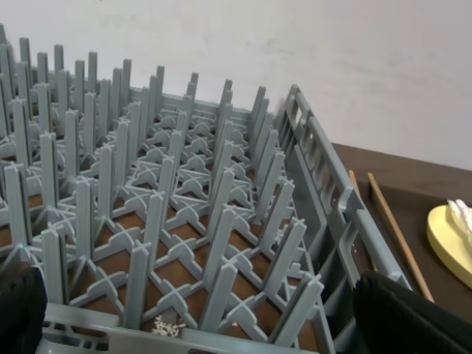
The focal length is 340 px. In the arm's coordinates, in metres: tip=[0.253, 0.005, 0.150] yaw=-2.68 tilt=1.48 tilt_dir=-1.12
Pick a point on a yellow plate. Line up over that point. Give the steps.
Yellow plate: pixel (448, 240)
Where the gripper would land: below the image
Error right in the image ≈ 0.338 m
Error up in the image ≈ 0.242 m
Image right, in the arm's axes = (cos(yaw), sin(yaw)) = (cos(-2.68), sin(-2.68)) = (-0.895, -0.445)
Image up, in the arm's axes = (-sin(yaw), cos(yaw)) = (0.445, -0.895)
Move = error right · image right + error up · image up = 0.338 · (-0.895, -0.445) + 0.242 · (0.445, -0.895) = (-0.195, -0.367) m
New position = tip + move = (0.253, 0.005) + (-0.195, -0.367) = (0.058, -0.362) m
Length of the move = √((-0.195)² + (-0.367)²) = 0.416 m
Lined up before moving (within 0.02 m)? 0.416 ≥ 0.02, so no
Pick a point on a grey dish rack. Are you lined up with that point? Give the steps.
Grey dish rack: pixel (110, 148)
Where the gripper would land: below the image
Error right in the image ≈ -0.065 m
Error up in the image ≈ 0.188 m
Image right, in the arm's axes = (cos(yaw), sin(yaw)) = (cos(-2.68), sin(-2.68)) = (-0.895, -0.445)
Image up, in the arm's axes = (-sin(yaw), cos(yaw)) = (0.445, -0.895)
Move = error right · image right + error up · image up = -0.065 · (-0.895, -0.445) + 0.188 · (0.445, -0.895) = (0.142, -0.139) m
New position = tip + move = (0.253, 0.005) + (0.142, -0.139) = (0.395, -0.134) m
Length of the move = √(0.142² + (-0.139)²) = 0.199 m
Lined up (within 0.02 m)? 0.199 ≥ 0.02, so no
